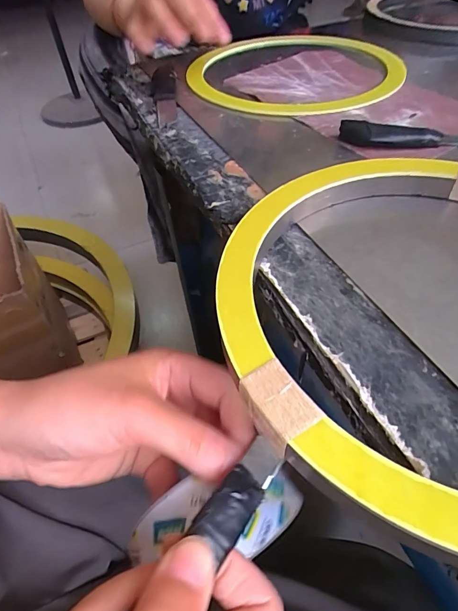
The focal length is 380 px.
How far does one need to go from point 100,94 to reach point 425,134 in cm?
48.4

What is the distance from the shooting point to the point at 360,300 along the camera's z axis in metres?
0.199

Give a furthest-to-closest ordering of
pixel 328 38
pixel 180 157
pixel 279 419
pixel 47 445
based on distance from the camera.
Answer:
pixel 328 38 > pixel 180 157 > pixel 47 445 > pixel 279 419

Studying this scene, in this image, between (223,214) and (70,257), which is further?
(70,257)

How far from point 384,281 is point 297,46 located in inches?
15.05

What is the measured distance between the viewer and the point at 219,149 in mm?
300

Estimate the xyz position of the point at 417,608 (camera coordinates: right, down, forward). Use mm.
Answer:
(146, 235, 290)

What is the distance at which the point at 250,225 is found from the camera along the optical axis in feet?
0.711

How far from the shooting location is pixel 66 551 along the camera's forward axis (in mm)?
305

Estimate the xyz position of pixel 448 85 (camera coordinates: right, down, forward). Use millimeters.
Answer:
(261, -261, 448)

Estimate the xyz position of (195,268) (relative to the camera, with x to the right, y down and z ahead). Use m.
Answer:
(-0.052, -0.056, 0.572)

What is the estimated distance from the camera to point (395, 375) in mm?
170

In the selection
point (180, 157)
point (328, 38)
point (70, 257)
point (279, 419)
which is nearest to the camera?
point (279, 419)

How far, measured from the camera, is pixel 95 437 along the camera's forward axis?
0.163 m

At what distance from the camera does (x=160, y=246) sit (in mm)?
745

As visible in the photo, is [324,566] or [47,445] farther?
[324,566]

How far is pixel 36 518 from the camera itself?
0.305 m

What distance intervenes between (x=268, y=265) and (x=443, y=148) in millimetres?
186

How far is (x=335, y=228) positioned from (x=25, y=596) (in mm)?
350

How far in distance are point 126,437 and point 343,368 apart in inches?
4.04

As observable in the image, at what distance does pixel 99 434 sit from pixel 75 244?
37.59 inches

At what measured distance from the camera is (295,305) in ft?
0.657

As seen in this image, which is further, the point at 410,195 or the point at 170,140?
the point at 170,140
